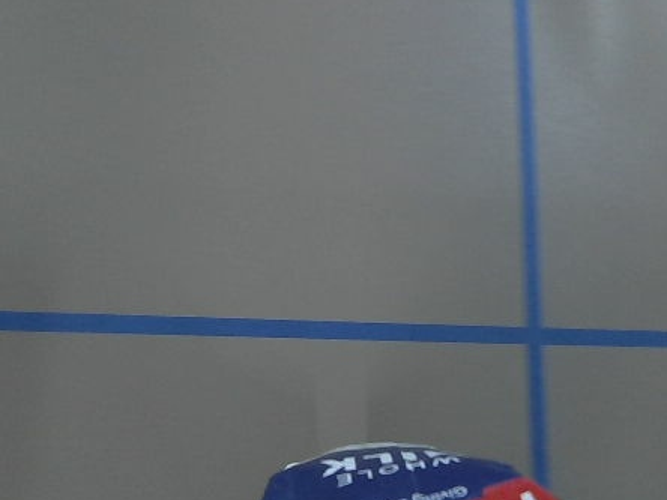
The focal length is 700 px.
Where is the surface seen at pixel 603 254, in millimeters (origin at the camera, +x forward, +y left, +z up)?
(380, -148, -2)

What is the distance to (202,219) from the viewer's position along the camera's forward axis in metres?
0.371

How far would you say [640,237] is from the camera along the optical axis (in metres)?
0.383

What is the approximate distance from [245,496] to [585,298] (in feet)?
0.683

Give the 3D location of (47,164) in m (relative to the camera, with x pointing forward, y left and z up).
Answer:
(0.373, 0.149, 0.044)

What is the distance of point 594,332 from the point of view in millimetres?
373

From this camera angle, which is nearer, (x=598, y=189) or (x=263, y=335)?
(x=263, y=335)

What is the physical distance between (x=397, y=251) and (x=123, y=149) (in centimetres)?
15.4

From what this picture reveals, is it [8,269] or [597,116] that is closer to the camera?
[8,269]

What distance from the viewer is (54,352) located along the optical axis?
355mm

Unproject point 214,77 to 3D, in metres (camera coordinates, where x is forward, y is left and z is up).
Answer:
(0.387, 0.064, 0.093)

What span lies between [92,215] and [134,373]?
0.085m

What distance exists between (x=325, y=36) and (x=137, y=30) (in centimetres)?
10.1

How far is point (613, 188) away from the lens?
387 millimetres

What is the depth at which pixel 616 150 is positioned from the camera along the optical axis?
392 millimetres

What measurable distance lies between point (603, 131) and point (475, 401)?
0.169m

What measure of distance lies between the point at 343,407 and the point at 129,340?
0.114 meters

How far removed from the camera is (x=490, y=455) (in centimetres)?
35.5

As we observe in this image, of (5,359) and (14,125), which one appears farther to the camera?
(14,125)

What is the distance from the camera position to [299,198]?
37.6cm

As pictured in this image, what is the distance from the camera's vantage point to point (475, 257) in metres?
0.375
